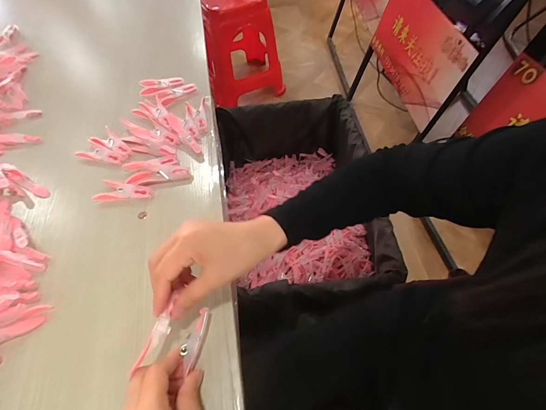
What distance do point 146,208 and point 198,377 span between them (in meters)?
0.227

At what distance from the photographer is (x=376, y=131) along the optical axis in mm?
1522

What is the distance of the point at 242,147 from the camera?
115.6cm

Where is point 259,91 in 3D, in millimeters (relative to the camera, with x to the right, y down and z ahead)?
(-72, -593, 1632)

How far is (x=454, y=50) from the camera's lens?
2.994ft

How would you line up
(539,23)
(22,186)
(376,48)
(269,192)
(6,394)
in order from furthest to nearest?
(539,23) > (376,48) > (269,192) > (22,186) > (6,394)

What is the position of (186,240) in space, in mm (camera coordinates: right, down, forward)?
(-79, 32, 285)

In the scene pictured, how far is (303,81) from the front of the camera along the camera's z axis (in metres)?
1.732

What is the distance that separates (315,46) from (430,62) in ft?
3.404

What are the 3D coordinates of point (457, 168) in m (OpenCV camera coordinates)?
(0.177, -0.035, 0.300)

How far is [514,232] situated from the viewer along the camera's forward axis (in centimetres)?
22.6

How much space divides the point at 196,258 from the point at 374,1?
5.155 ft

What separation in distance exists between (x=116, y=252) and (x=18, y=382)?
0.509ft

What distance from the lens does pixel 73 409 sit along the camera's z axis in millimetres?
306

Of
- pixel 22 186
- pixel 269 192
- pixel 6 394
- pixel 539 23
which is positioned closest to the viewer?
pixel 6 394

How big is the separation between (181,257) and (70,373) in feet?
0.600

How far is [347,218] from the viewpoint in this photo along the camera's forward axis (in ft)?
1.259

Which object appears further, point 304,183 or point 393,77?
point 393,77

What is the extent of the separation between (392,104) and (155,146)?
135.2 cm

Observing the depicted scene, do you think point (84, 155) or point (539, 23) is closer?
point (84, 155)

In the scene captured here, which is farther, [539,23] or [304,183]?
[539,23]

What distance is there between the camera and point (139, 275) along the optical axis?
384 mm

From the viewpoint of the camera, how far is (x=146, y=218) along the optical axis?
1.378 feet
